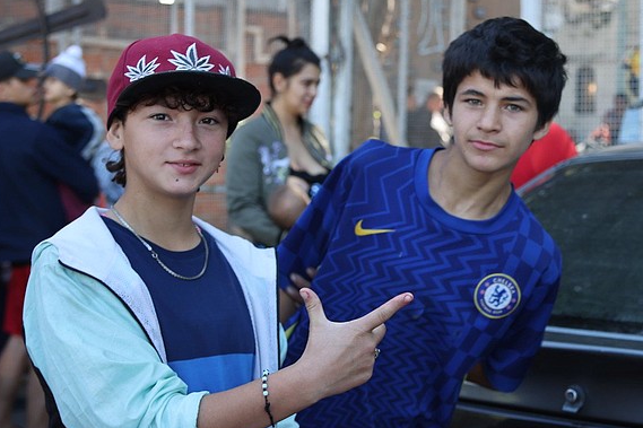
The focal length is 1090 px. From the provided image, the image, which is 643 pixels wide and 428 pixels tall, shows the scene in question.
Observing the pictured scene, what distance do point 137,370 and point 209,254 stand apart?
0.35 meters

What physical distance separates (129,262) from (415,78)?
324 inches

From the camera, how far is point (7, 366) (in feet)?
18.5

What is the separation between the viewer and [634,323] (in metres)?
2.81

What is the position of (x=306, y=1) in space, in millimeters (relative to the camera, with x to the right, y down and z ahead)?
(-121, -1784, 9123)

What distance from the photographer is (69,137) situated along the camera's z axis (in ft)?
19.4

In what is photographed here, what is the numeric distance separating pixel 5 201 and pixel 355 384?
4.38 metres

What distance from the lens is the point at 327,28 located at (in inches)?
349

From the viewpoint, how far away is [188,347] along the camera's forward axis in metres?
1.90

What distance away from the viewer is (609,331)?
2805 mm

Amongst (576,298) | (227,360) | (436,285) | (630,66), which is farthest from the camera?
(630,66)

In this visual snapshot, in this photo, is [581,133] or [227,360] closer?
[227,360]

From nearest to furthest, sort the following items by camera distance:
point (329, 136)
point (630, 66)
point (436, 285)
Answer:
point (436, 285)
point (630, 66)
point (329, 136)

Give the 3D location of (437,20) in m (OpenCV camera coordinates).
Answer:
(1.08, -1.79, 9.98)

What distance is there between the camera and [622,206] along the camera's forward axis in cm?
329

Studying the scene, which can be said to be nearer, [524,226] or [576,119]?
[524,226]

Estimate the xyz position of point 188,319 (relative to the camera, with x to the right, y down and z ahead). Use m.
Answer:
(-0.23, 0.18, 1.92)

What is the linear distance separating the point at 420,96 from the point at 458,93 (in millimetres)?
7561

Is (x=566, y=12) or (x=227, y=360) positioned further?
(x=566, y=12)

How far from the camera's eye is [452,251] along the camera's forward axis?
2436 millimetres

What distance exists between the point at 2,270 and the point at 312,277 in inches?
166

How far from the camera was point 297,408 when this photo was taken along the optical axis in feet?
5.67

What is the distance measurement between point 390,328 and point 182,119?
76 cm
